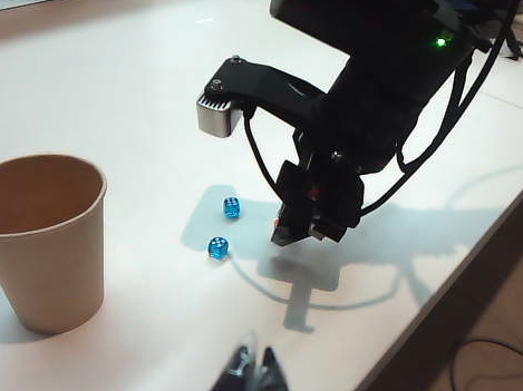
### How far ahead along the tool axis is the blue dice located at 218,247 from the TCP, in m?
The approach-axis offset between the TCP and the blue dice located at 218,247 is 0.23 m.

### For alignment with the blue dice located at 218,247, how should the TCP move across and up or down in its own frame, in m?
The in-plane displacement from the gripper axis to the blue dice located at 218,247 amounts to 0.06 m left and 0.16 m down.

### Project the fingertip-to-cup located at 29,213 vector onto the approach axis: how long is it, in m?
Along the gripper's pointing direction, the cup located at 29,213 lies ahead of the fingertips by 0.20 m.

